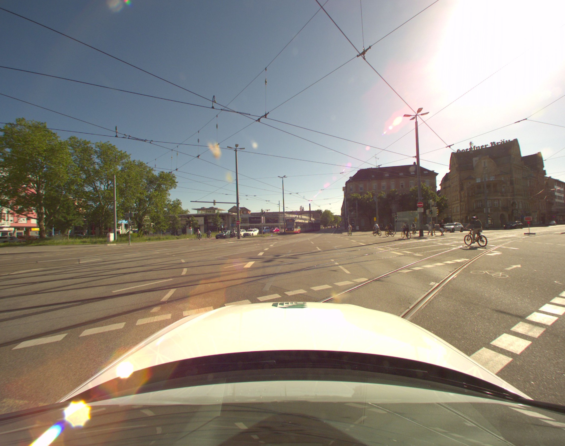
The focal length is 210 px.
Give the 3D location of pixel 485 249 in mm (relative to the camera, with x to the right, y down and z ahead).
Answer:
(10452, 1431, 11086)

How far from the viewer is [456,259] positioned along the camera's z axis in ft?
27.5

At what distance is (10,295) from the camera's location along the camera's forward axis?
5.27 meters

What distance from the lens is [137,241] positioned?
1279 inches

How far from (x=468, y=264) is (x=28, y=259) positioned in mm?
23264

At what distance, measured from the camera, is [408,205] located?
2104 inches

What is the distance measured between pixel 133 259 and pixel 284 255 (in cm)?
815

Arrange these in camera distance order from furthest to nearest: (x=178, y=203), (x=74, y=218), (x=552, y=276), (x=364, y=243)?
1. (x=178, y=203)
2. (x=74, y=218)
3. (x=364, y=243)
4. (x=552, y=276)

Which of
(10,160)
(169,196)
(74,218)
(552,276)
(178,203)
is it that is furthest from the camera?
(169,196)

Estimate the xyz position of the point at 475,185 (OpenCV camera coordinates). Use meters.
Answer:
(54.81, -10.32, 61.42)

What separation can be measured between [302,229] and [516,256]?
4549 centimetres

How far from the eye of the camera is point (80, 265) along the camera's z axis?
1002 cm

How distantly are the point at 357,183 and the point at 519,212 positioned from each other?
149 ft

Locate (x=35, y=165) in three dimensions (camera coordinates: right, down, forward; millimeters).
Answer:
(-35853, -7938, 30210)

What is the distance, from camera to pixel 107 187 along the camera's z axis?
44064 mm

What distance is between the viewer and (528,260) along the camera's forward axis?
7.97 metres

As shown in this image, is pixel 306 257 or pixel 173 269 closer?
pixel 173 269

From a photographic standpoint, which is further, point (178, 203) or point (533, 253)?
point (178, 203)

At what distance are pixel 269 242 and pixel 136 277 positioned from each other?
14.5 metres

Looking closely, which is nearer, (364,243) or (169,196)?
(364,243)

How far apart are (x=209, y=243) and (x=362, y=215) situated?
53067 mm

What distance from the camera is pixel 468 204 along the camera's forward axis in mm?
65316

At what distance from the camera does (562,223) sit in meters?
79.3
